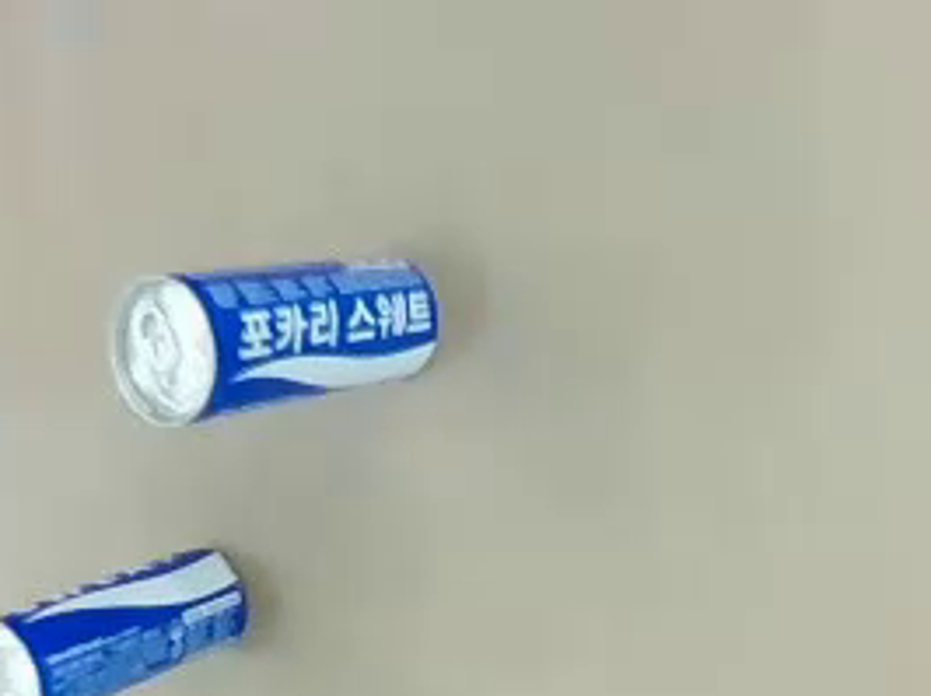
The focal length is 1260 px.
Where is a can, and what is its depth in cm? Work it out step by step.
Position in the image: (106, 631)
Opposite edges: (88, 584), (128, 689)
Apparent size = √((128 − 88)² + (689 − 584)²) = 112 px
Physical size ≈ 5.1 cm
Depth = focal length × physical size / apparent size = 1260 × 5.1 / 112 = 57.4 cm
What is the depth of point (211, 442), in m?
0.611
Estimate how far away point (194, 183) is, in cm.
58.9
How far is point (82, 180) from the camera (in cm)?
63.8
